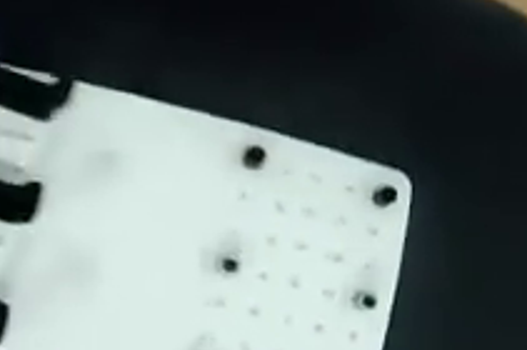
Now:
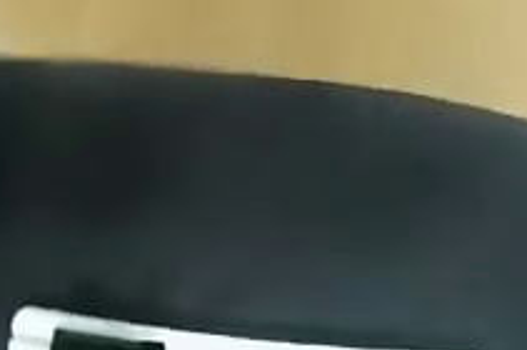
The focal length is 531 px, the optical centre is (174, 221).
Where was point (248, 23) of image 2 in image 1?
out of view
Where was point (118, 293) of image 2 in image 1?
[46, 52]
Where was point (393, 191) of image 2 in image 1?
[331, 7]
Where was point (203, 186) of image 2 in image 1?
out of view
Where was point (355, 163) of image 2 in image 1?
out of view
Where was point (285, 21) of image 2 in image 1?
out of view
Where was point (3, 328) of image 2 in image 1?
out of view
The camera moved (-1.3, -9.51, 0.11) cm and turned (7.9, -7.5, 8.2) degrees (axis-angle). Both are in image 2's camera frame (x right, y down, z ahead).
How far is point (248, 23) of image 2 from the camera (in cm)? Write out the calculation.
In image 1: out of view, so can't triangulate
Estimated depth ≈ 124.7 cm
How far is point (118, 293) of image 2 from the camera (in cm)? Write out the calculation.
In image 1: (46, 52)
Lens distortion: too large to triangulate
Estimated depth ≈ 32.4 cm
